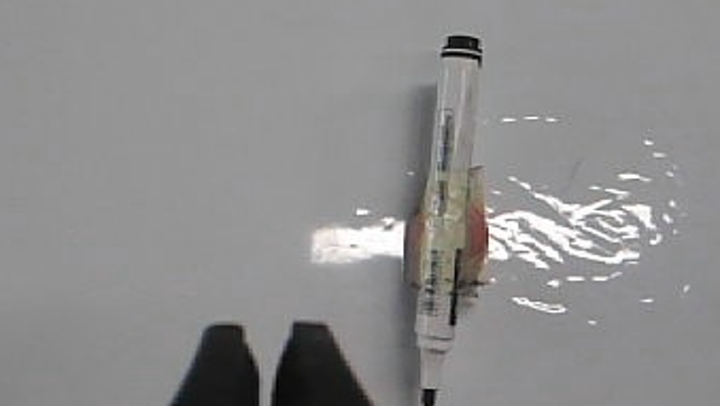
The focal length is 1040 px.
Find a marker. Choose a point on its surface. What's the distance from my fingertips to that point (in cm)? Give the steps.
Where the fingertips would meet: at (262, 400), depth ~ 11.6 cm
Marker: at (447, 245), depth ~ 38.5 cm
Ahead = object depth - fingertip depth = 38.5 - 11.6 = 26.9 cm
Right of the fingertips ~ 6.7 cm
Down from the fingertips ~ 2.0 cm
Distance = sqrt(ahead**2 + right**2 + down**2) = sqrt(26.9**2 + 6.7**2 + 2.0**2) = 27.8 cm
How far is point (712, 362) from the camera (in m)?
0.401
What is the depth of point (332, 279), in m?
0.403
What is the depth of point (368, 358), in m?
0.399
